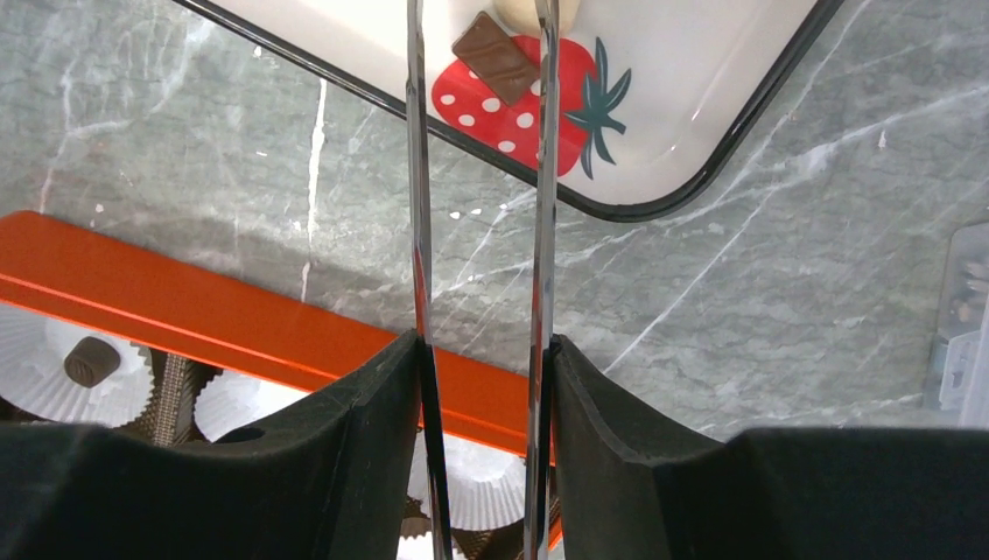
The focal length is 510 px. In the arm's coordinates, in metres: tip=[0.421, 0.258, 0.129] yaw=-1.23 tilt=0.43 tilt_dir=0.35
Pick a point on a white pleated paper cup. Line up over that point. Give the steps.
White pleated paper cup: at (485, 471)
Going straight down, the gripper lands at: (494, 217)
Offset right in the image ~ -0.008 m
Offset up in the image ~ -0.166 m
Image right, in the arm's axes = (cos(yaw), sin(yaw)) = (cos(-1.23), sin(-1.23)) = (0.334, -0.942)
Image up, in the arm's axes = (-sin(yaw), cos(yaw)) = (0.942, 0.334)
Move = offset right * image right + offset up * image up = -0.008 * (0.334, -0.942) + (-0.166) * (0.942, 0.334) = (-0.159, -0.048) m
New position = tip + move = (0.421, 0.258) + (-0.159, -0.048) = (0.262, 0.210) m
Length of the move = sqrt((-0.159)**2 + (-0.048)**2) = 0.166 m
Lined up before moving (within 0.02 m)? 0.166 >= 0.02, so no
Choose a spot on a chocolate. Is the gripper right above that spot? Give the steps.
Chocolate: at (485, 47)
Going straight down, the gripper lands at: (494, 217)
Offset right in the image ~ -0.003 m
Offset up in the image ~ 0.078 m
Image right, in the arm's axes = (cos(yaw), sin(yaw)) = (cos(-1.23), sin(-1.23)) = (0.334, -0.942)
Image up, in the arm's axes = (-sin(yaw), cos(yaw)) = (0.942, 0.334)
Move = offset right * image right + offset up * image up = -0.003 * (0.334, -0.942) + 0.078 * (0.942, 0.334) = (0.072, 0.029) m
New position = tip + move = (0.421, 0.258) + (0.072, 0.029) = (0.493, 0.287) m
Length of the move = sqrt(0.072**2 + 0.029**2) = 0.078 m
Lined up (within 0.02 m)? 0.078 >= 0.02, so no
